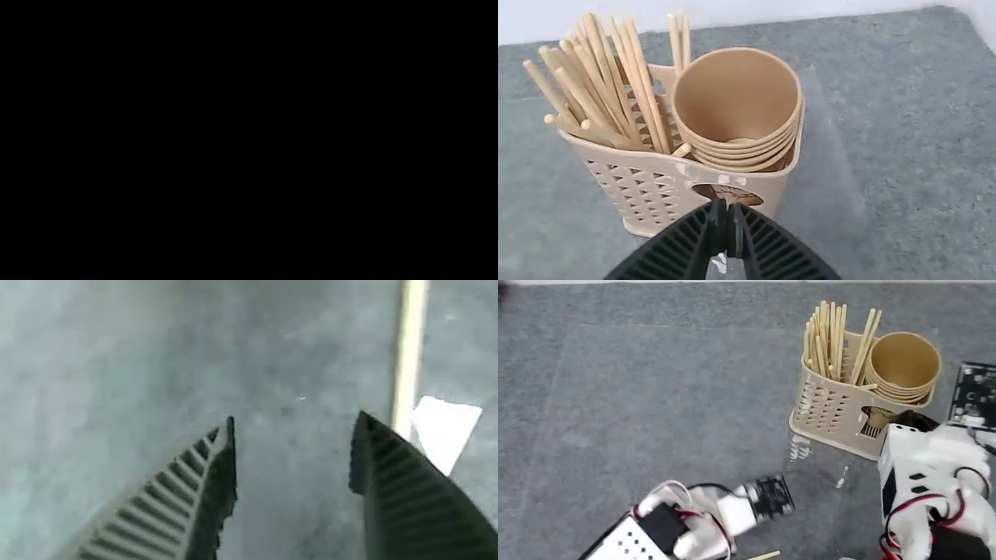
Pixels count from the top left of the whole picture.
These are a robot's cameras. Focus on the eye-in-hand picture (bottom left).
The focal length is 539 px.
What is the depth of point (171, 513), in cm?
9.5
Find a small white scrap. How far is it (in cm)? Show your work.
Pixel: (446, 430)
Opposite edges: (414, 416), (466, 442)
Apparent span = sqrt((466 - 414)^2 + (442 - 416)^2) = 58 px
Actual span ≈ 1.9 cm
Distance = focal length * actual span / apparent span = 539 * 1.9 / 58 = 17.7 cm
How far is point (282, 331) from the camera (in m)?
0.18
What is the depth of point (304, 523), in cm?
19.0
